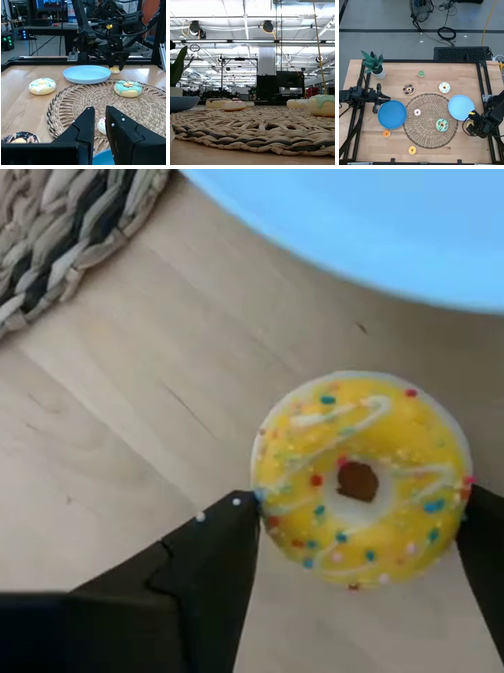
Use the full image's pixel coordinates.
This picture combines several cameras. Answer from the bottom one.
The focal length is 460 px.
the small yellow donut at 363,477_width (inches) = 1.8
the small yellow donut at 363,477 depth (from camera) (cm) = 9.5
